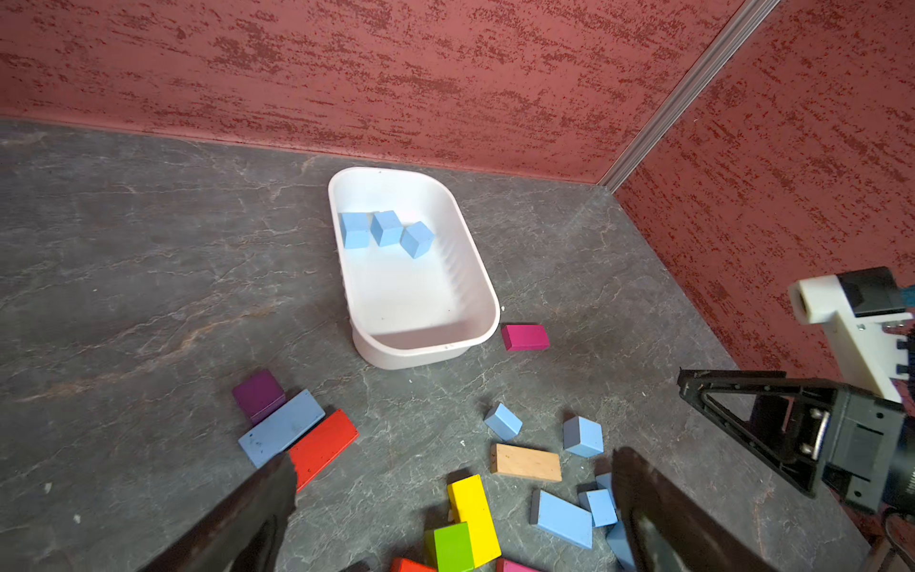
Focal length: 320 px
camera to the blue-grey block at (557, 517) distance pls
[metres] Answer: 0.310
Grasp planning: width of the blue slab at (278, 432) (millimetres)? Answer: 30
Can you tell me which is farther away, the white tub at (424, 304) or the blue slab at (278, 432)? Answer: white tub
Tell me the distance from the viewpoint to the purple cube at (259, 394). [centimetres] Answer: 26.4
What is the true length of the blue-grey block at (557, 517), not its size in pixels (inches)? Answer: 2.6
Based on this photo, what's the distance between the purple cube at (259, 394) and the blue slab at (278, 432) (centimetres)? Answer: 3.3
